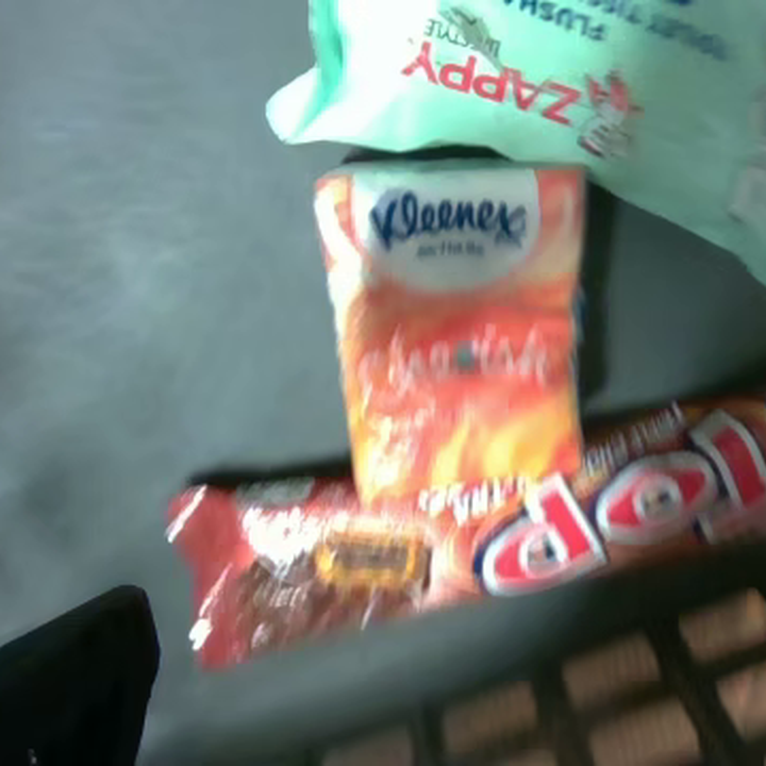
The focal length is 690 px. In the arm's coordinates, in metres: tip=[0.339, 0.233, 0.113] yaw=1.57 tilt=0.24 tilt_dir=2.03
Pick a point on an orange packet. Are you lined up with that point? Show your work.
Orange packet: at (454, 237)
Spot straight below the gripper: (414, 445)
Error right in the image: about 0.008 m
Error up in the image: about 0.045 m
Image right, in the arm's axes = (cos(yaw), sin(yaw)) = (cos(1.57), sin(1.57)) = (0.001, 1.000)
Image up, in the arm's axes = (-sin(yaw), cos(yaw)) = (-1.000, 0.001)
Move = error right * image right + error up * image up = 0.008 * (0.001, 1.000) + 0.045 * (-1.000, 0.001) = (-0.045, 0.008) m
Target = tip + move = (0.339, 0.233) + (-0.045, 0.008) = (0.294, 0.241) m
Distance to move = sqrt((-0.045)^2 + 0.008^2) = 0.046 m
Lined up (within 0.02 m)? 0.046 >= 0.02, so no
